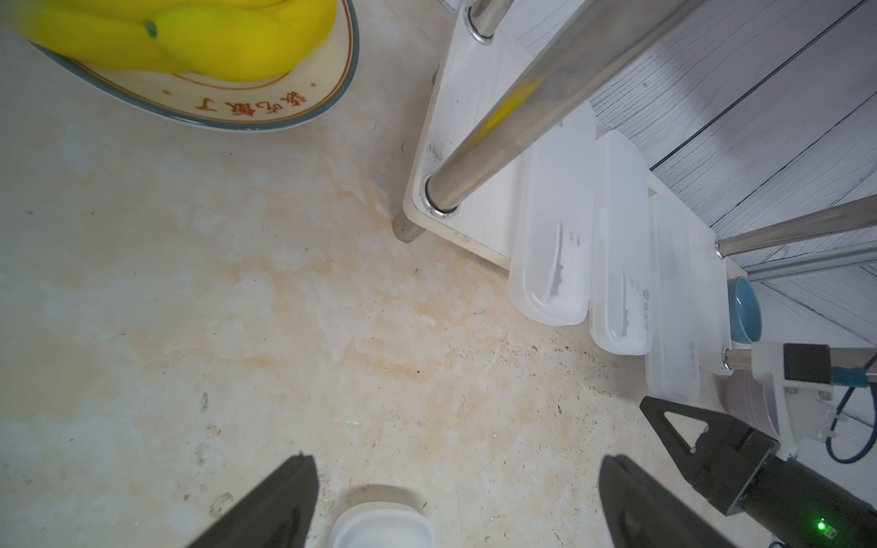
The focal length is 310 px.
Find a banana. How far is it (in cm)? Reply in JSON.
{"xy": [235, 44], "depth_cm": 16.6}
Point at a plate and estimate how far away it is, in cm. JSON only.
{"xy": [275, 103], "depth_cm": 21.3}
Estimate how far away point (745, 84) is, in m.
0.39
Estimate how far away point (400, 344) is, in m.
0.25
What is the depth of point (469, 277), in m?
0.29
